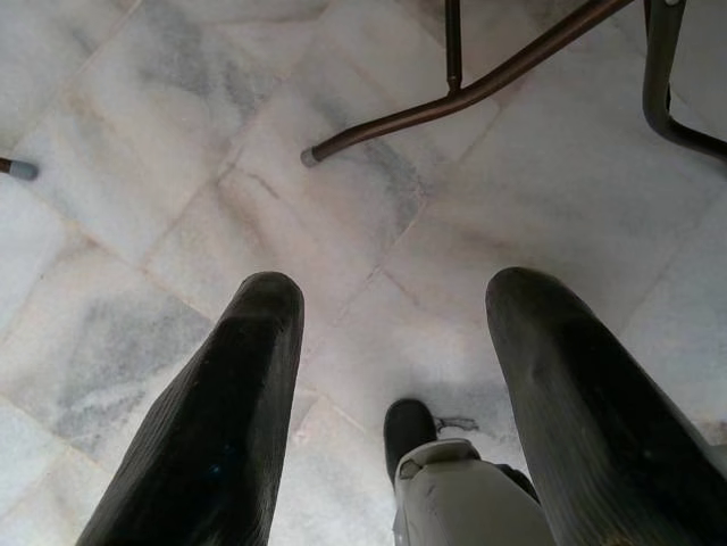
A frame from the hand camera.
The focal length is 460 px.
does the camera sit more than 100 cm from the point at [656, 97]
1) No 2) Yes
1) No

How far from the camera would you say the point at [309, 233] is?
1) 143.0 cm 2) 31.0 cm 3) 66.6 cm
3) 66.6 cm

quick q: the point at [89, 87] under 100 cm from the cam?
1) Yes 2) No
1) Yes

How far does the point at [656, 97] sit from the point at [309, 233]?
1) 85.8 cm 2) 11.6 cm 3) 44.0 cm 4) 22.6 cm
3) 44.0 cm

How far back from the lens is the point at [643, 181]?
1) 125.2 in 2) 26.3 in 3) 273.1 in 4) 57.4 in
2) 26.3 in

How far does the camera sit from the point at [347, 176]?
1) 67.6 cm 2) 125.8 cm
1) 67.6 cm

